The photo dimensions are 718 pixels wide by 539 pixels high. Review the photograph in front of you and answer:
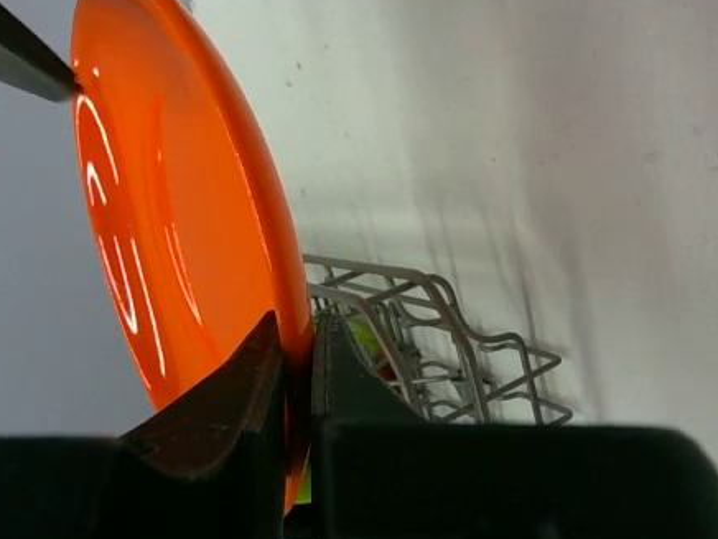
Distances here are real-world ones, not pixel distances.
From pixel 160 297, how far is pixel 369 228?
239 mm

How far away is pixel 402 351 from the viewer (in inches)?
17.66

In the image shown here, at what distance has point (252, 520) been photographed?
3.28 inches

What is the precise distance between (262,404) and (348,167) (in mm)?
359

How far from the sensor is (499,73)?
0.289 m

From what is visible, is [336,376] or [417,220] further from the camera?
[417,220]

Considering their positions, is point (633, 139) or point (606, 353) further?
point (606, 353)

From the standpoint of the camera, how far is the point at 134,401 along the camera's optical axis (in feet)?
2.107

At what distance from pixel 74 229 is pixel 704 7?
53.9 cm

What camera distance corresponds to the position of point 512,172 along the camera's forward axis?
0.304 m

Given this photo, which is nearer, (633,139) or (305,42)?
(633,139)

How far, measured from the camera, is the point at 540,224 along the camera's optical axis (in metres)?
0.300

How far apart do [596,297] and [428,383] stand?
0.574ft

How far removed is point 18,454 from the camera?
0.033 meters

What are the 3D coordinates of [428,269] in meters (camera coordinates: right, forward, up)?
(0.042, 0.397, 0.000)

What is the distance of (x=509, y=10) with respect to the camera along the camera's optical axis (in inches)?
10.70

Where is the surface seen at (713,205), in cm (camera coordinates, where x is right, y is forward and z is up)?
(12.1, 22.4, 2.2)

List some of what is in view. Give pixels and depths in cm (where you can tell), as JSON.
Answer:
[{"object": "plate", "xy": [168, 229], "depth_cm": 20.8}, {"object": "wire dish rack", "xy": [456, 337]}]
